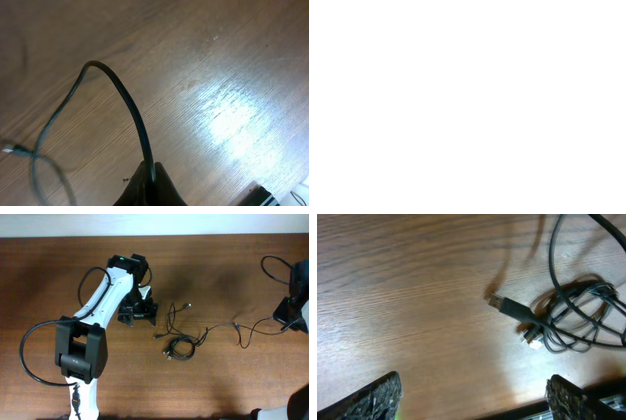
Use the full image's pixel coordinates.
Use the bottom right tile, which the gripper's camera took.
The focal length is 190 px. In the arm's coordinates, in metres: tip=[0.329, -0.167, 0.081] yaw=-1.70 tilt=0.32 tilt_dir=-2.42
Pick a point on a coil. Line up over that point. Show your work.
Coil: at (575, 323)
Going straight down, the gripper lands at: (453, 293)
Offset right in the image ≈ 0.148 m
Offset up in the image ≈ -0.061 m
Image right, in the arm's axes = (cos(yaw), sin(yaw)) = (cos(-1.70), sin(-1.70)) = (-0.129, -0.992)
Image up, in the arm's axes = (-sin(yaw), cos(yaw)) = (0.992, -0.129)
Move = offset right · image right + offset up · image up = 0.148 · (-0.129, -0.992) + (-0.061) · (0.992, -0.129) = (-0.080, -0.139) m
New position = tip + move = (0.329, -0.167) + (-0.080, -0.139) = (0.249, -0.306) m
Distance to move = √((-0.080)² + (-0.139)²) = 0.160 m
Lined up before the move (within 0.02 m)? 0.160 ≥ 0.02, so no
